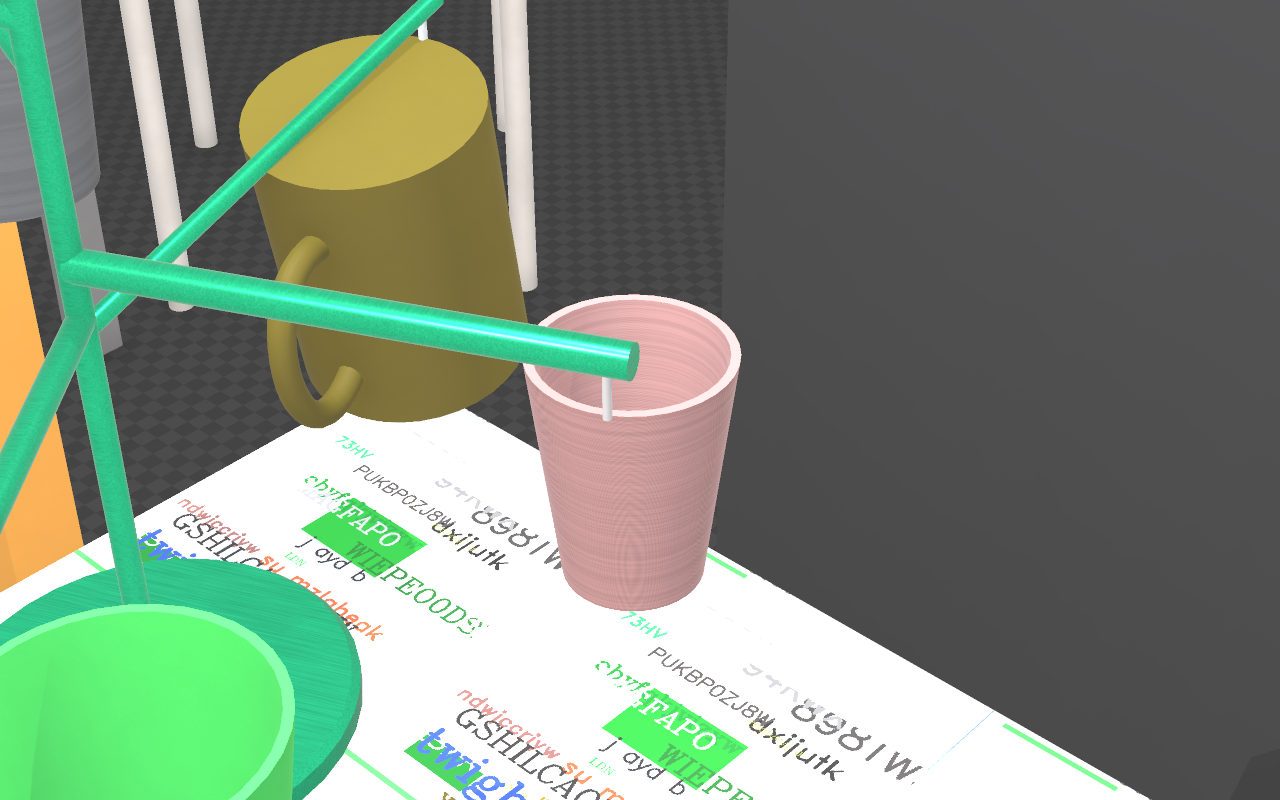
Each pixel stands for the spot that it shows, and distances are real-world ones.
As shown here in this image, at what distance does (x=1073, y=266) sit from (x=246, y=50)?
6.699 feet

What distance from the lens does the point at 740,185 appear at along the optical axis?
105.4cm

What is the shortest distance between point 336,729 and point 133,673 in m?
0.168

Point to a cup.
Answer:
[640, 461]

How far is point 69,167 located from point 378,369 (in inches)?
5.38

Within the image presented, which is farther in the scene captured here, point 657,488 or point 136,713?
point 657,488

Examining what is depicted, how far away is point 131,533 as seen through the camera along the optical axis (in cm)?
68.1

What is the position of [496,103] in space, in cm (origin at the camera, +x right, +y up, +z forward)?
(-18.1, 37.4, 257.4)

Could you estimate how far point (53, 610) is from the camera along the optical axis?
2.485 ft

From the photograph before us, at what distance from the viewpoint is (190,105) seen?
2.528 meters

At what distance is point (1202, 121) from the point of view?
84.5 cm

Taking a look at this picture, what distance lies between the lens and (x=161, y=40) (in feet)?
9.225

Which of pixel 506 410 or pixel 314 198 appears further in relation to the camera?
pixel 506 410

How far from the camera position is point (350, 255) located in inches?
27.07

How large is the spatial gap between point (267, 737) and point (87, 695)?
0.052 metres

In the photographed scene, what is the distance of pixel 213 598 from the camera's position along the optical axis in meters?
0.762

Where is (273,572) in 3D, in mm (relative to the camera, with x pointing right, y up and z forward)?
(-140, -66, 779)
